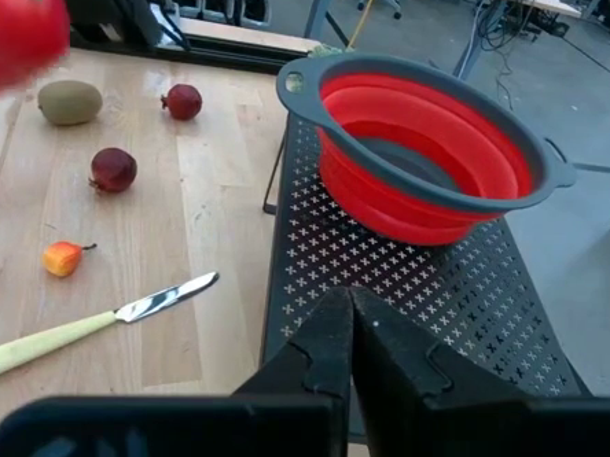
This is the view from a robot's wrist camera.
From the camera, how far is the spot at pixel (55,91)? Roughly is fine. Reply in plain English.
Its depth is about 523 mm.

From the camera, how far is the spot at pixel (606,321)? Roughly is fine. Reply in plain English.
Its depth is about 1939 mm.

From the camera, how far is the spot at pixel (291,284)? Roughly is fine. Reply in plain English.
Its depth is about 298 mm.

From the camera, how far is the spot at pixel (195,131)? Roughly is fine. Reply in plain English.
Its depth is about 616 mm.

